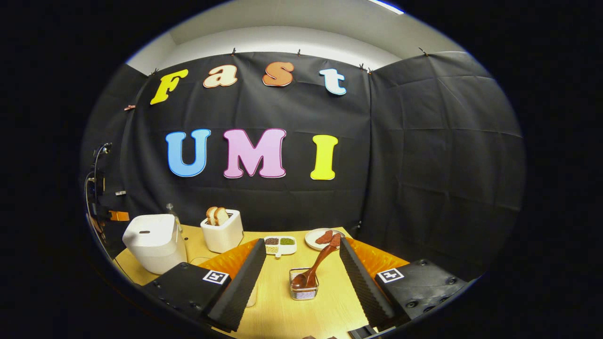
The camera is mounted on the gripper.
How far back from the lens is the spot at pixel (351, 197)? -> 1040 mm.
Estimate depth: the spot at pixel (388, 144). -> 915 mm.
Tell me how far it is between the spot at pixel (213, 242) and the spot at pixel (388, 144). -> 1190 mm.
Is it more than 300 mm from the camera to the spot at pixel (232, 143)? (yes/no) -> Yes.
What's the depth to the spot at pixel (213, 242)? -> 484 mm.
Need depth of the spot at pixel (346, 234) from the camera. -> 718 mm.
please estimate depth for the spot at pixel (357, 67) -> 970 mm.
